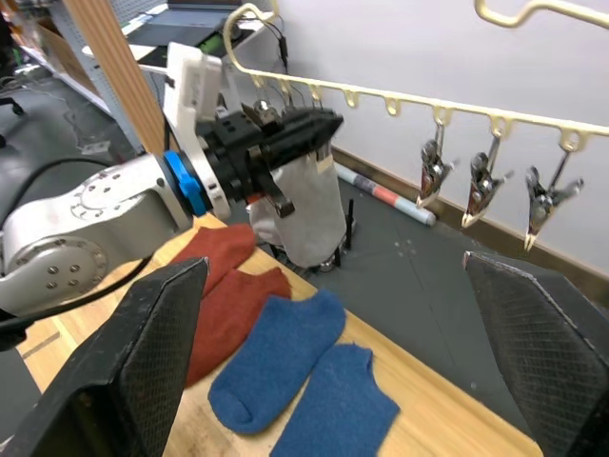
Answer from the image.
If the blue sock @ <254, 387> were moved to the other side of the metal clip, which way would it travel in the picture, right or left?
right

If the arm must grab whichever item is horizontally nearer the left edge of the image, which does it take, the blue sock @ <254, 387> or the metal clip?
the blue sock

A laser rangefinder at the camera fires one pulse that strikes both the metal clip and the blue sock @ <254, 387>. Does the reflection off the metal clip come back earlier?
yes

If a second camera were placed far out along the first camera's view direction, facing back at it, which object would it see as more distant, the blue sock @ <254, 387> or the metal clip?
the metal clip

